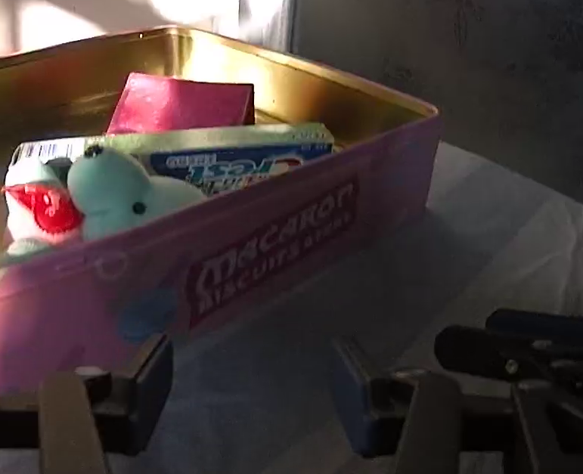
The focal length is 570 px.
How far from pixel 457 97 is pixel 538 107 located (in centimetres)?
9.6

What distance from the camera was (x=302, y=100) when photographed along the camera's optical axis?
1.448 ft

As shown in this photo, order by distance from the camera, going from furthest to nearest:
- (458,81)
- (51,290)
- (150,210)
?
(458,81)
(150,210)
(51,290)

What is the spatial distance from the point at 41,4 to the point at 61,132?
0.161 m

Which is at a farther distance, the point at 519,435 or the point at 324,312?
the point at 324,312

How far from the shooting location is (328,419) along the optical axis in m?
0.228

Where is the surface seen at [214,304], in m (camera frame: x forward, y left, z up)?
(0.257, 0.035, -0.031)

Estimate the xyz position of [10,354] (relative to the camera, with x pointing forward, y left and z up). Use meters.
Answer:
(0.186, 0.102, -0.044)

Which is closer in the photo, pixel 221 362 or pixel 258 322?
pixel 221 362

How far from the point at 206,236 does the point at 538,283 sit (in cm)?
21.3

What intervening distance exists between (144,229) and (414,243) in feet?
0.634

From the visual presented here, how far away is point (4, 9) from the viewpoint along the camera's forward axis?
18.09 inches

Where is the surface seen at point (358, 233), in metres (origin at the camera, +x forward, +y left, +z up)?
(0.321, -0.038, 0.002)

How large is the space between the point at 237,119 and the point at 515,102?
1.072 ft

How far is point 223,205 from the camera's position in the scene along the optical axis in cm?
22.9

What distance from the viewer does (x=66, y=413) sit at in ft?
0.277

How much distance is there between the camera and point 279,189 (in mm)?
249

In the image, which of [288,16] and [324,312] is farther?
[288,16]

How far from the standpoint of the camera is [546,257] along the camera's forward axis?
35.1 centimetres

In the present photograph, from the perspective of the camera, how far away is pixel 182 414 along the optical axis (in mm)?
220

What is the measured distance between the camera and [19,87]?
0.434m

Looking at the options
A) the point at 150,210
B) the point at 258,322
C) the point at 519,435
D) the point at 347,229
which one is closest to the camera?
the point at 519,435

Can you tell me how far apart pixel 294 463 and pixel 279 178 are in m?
0.120
